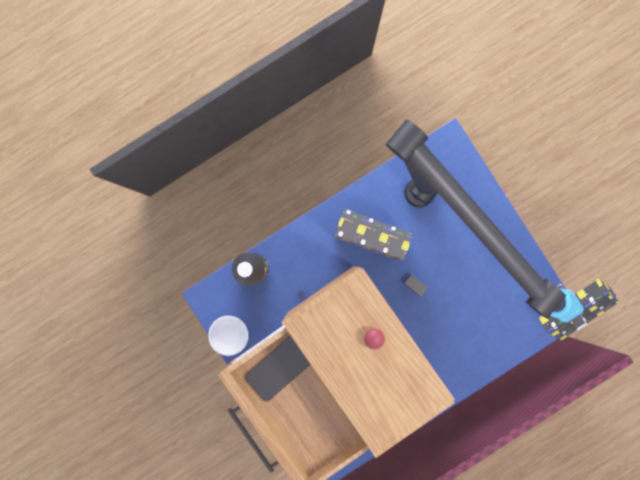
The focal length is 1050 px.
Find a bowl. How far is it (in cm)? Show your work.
Pixel: (228, 335)
Edges: (209, 335), (247, 335)
Apparent size = 247 - 209 = 38 px
Real size: about 9.2 cm
Distance = focal length * real size / apparent size = 1050 * 9.2 / 38 = 254.2 cm
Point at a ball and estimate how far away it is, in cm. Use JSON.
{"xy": [374, 339], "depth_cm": 211.1}
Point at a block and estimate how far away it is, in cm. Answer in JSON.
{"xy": [415, 285], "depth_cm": 254.2}
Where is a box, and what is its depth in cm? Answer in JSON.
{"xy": [591, 308], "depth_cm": 232.7}
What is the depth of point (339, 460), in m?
2.231
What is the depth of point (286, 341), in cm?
228.1
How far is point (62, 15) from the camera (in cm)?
328.6
